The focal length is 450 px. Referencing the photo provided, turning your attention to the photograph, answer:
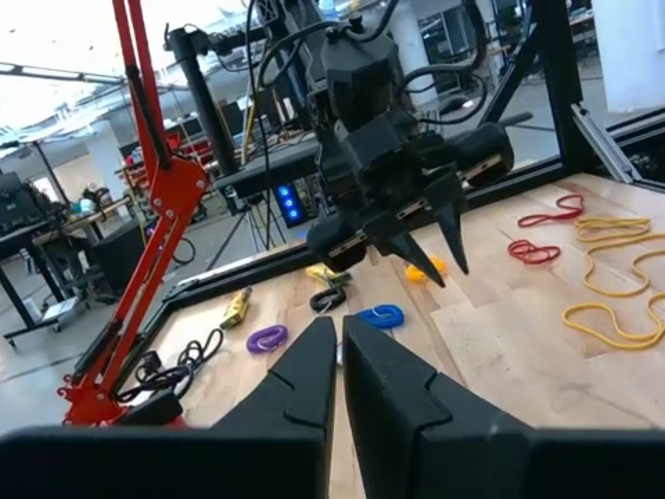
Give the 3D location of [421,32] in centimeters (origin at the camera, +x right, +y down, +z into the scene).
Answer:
(92.4, -227.3, 479.0)

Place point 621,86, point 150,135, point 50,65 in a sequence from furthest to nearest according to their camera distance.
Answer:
point 50,65
point 621,86
point 150,135

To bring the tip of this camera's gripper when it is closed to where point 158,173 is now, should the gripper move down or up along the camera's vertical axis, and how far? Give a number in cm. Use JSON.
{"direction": "up", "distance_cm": 8.4}

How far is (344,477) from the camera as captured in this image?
1.043ft

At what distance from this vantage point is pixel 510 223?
2.116 feet

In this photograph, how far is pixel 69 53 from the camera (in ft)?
15.498

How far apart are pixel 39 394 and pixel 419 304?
3393 millimetres

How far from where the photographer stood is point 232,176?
1.203m

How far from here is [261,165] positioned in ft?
3.880

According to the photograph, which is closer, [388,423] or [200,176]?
[388,423]

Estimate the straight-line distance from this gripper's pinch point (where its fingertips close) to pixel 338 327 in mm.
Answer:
418

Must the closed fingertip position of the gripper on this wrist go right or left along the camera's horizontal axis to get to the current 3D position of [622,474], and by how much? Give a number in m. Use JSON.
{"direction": "right", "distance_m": 0.022}

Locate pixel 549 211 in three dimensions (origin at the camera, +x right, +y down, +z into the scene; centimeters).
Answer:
(29.6, -5.2, 63.9)

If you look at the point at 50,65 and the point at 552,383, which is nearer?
the point at 552,383

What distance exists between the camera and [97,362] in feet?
1.262

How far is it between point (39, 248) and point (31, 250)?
17.0 cm

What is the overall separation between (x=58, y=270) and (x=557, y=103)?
487.9 centimetres

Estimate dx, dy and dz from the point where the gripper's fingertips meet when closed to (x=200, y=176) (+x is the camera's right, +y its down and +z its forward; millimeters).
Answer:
(-117, -83, 272)

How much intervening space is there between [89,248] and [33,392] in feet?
5.838

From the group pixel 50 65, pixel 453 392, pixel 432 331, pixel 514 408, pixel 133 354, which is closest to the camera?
pixel 453 392

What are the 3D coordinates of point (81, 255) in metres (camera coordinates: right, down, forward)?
(-2.642, 0.065, 4.499)

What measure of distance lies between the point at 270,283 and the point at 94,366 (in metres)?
0.386

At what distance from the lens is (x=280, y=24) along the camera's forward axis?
0.606 metres

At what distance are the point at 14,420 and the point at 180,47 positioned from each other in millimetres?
2810

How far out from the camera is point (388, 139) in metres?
0.360

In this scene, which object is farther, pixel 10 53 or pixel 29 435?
pixel 10 53

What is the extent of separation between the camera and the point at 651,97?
161.86 inches
